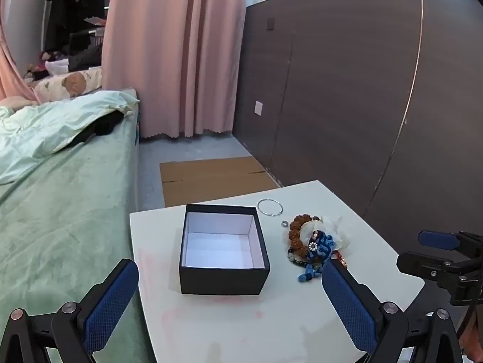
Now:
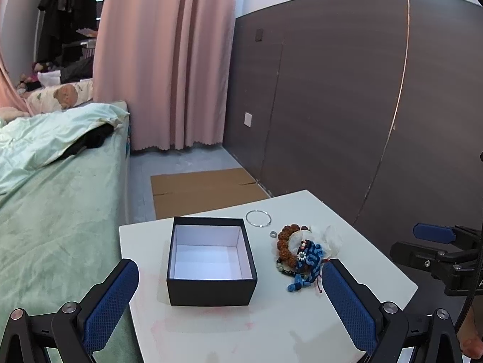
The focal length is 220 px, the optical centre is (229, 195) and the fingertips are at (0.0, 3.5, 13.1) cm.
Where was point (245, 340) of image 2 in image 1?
[255, 330]
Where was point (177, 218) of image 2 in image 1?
[189, 205]
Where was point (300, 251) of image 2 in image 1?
[311, 242]
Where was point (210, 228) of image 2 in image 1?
[222, 216]
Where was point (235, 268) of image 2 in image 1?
[247, 256]
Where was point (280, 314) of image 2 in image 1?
[291, 304]
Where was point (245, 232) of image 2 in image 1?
[258, 221]
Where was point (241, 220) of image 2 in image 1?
[254, 209]
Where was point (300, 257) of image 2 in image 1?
[311, 247]
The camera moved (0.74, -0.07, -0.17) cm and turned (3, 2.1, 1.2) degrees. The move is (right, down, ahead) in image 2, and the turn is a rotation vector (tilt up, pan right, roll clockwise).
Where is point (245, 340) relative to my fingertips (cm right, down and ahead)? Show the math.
In image 1: (255, 330)
Lens distortion: too large to triangulate
Depth: about 22.0 cm
Right of the camera: about 2.0 cm
Down from the camera: about 17.1 cm
From the fingertips = (right, down, depth) - fingertips = (2.0, 17.1, 22.0) - (0.0, 3.5, 13.1) = (2.0, 13.6, 8.9) cm
Between the fingers? no
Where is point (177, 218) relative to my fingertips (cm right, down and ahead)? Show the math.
In image 1: (189, 205)
Lens distortion: small
Corrected for the turn = (189, 205) rotated by (-3, -2.1, -1.2) degrees = (181, 218)
Disparity in x = 181 - 177 = 4 px, too small to triangulate
Depth: about 31.3 cm
Right of the camera = (x - centre x) * depth / focal length = (177 - 229) * 31.3 / 220 = -7.4 cm
Down from the camera = (y - centre y) * depth / focal length = (218 - 195) * 31.3 / 220 = 3.3 cm
From the fingertips = (right, down, depth) - fingertips = (-7.4, 3.3, 31.3) - (0.0, 3.5, 13.1) = (-7.4, -0.2, 18.2) cm
Between the fingers? no
